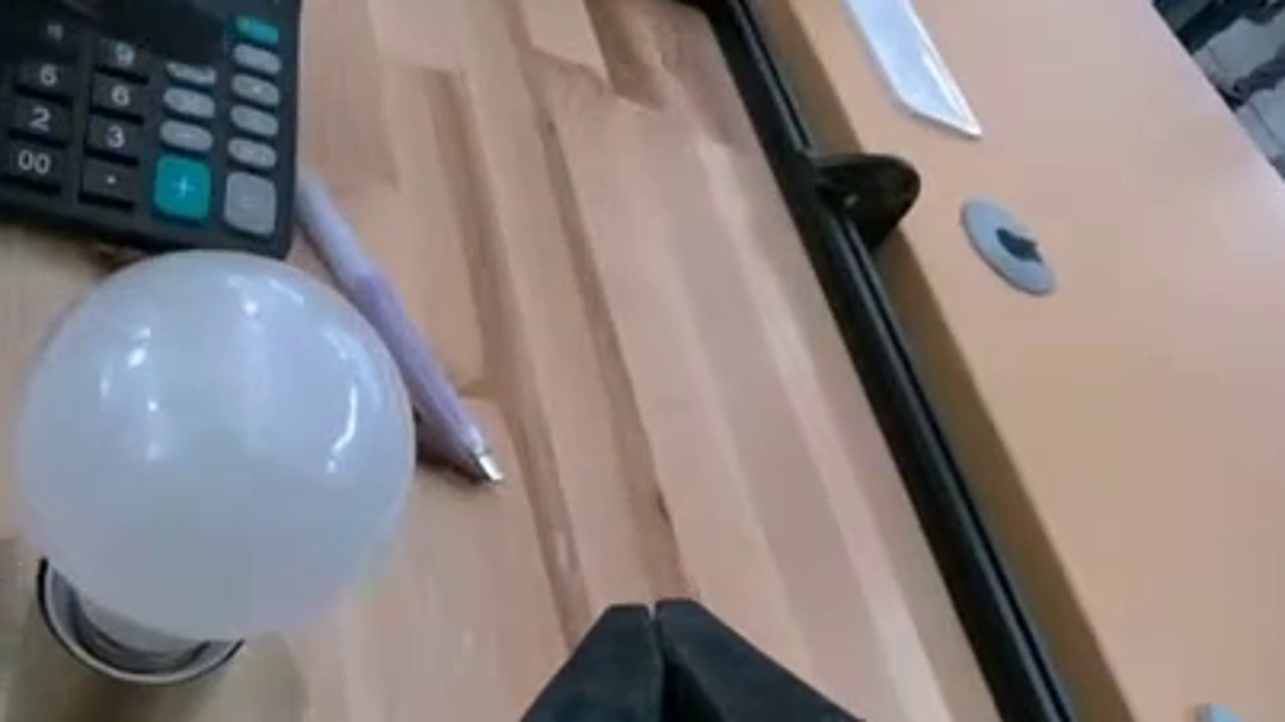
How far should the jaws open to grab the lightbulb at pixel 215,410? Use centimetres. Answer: 5.6 cm
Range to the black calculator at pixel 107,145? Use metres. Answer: 0.327 m
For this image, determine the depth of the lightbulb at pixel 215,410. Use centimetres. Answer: 14.5 cm
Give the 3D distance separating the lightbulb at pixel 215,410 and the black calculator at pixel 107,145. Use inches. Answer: 8.9 in
